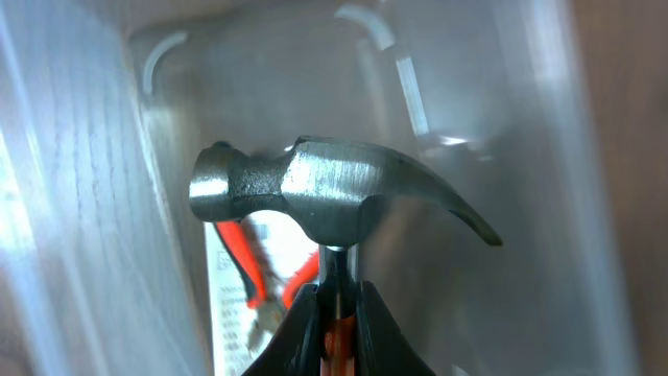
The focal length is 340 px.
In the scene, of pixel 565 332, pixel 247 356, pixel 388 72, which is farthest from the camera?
pixel 565 332

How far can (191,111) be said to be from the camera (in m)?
0.188

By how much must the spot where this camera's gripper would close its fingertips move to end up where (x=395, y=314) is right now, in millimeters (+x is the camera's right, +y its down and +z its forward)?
(41, 46, 119)

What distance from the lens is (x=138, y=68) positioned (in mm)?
183

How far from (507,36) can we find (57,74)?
0.887ft

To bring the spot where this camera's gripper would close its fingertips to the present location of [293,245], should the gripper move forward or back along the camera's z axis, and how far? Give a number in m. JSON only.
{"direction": "forward", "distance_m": 0.067}

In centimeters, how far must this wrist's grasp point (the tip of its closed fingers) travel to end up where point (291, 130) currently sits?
12.7

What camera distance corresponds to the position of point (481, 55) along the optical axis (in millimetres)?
223

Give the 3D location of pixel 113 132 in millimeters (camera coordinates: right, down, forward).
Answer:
(-117, -29, 181)

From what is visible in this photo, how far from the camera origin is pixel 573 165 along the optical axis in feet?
0.783

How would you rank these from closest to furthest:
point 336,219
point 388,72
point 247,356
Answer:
point 336,219, point 247,356, point 388,72

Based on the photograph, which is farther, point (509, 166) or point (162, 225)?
point (509, 166)

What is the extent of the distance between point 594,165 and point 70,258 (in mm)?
339

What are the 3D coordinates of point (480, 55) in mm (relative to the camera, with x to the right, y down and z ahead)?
(99, -86, 223)

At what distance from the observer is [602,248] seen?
0.245 metres

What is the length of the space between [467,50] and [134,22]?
200mm

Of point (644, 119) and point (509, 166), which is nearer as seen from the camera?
point (509, 166)

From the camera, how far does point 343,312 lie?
0.081 metres

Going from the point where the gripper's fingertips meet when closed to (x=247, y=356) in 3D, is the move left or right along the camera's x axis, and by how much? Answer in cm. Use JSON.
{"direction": "left", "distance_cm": 4.1}

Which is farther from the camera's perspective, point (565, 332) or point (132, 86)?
point (565, 332)

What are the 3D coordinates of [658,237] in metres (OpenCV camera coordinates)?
(0.248, 0.039, 0.254)

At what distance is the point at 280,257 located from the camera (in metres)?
0.162

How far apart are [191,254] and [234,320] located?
47mm

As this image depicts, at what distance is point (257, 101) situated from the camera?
195mm

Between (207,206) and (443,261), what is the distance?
17.7cm

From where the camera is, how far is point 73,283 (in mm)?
179

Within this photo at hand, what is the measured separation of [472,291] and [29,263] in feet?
0.848
